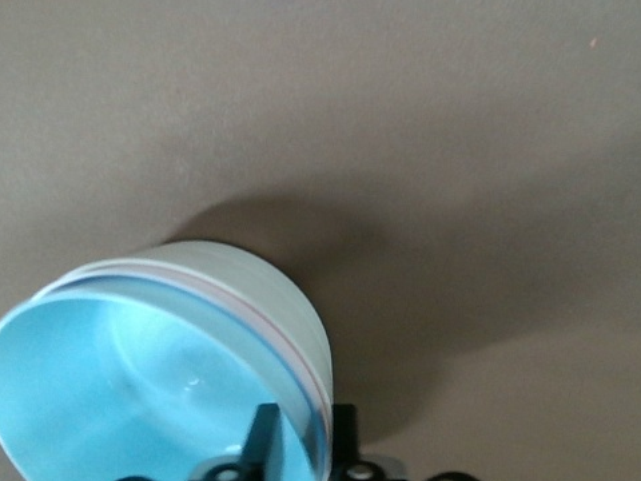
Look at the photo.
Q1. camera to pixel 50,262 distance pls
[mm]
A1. Roughly 228 mm.

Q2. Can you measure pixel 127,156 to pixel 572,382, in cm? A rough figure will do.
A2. Roughly 19 cm in a straight line.

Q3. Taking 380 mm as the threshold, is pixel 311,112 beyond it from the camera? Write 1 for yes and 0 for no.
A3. 0

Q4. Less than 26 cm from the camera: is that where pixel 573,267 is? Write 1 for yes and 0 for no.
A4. 1

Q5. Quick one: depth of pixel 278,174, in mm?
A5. Close to 191 mm.

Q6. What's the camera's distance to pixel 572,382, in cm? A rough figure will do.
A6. I'd say 19 cm.

